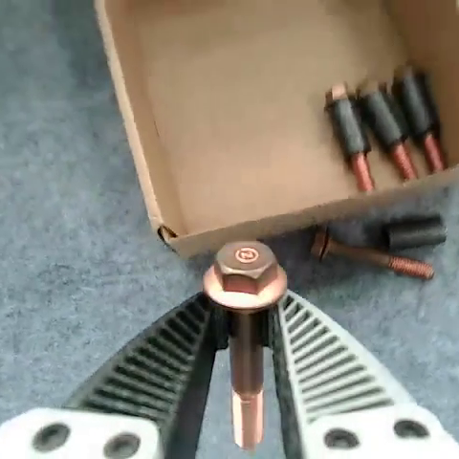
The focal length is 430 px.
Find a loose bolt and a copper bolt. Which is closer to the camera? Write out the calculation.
Loose bolt: pixel (370, 256), depth ≈ 24.6 cm
Copper bolt: pixel (245, 360), depth ≈ 12.3 cm
Comparison: 12.3 < 24.6
Answer: copper bolt
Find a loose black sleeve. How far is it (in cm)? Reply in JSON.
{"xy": [411, 232], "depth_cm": 24.3}
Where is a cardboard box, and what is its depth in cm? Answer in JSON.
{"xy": [237, 116], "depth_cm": 27.6}
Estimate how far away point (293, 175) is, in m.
0.265
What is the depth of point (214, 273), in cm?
11.5
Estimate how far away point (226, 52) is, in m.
0.286
